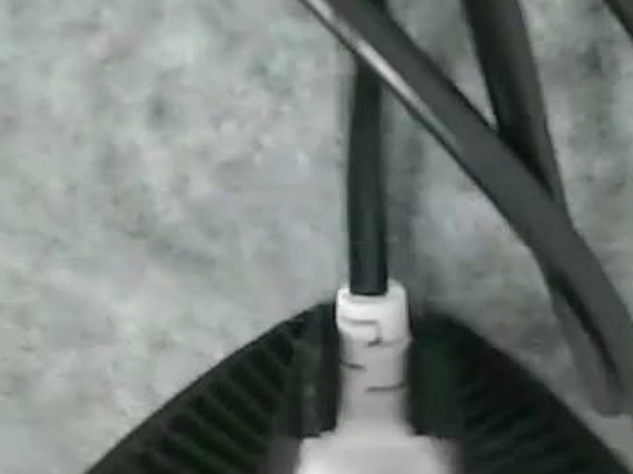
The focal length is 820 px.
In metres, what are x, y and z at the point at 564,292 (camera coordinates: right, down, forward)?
(0.029, 0.007, 0.094)

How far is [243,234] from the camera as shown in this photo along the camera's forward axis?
0.377ft

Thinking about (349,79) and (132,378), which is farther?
(132,378)

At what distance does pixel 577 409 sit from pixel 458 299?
28 millimetres

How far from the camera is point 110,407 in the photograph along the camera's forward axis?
0.424 feet

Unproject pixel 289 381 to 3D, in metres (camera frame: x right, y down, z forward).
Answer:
(-0.003, 0.019, 0.108)

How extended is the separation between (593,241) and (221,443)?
0.185 feet

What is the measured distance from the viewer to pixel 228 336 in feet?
0.401

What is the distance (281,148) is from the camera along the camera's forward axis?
109 mm

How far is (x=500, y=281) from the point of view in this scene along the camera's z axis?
116 millimetres

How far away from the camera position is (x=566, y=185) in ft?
0.355

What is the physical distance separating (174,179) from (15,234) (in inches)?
0.91

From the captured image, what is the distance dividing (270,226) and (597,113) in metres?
0.046

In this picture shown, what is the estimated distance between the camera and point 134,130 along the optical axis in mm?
109

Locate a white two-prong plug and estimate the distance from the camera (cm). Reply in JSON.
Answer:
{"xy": [358, 467], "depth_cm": 11.9}

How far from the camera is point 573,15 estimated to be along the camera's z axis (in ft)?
0.322
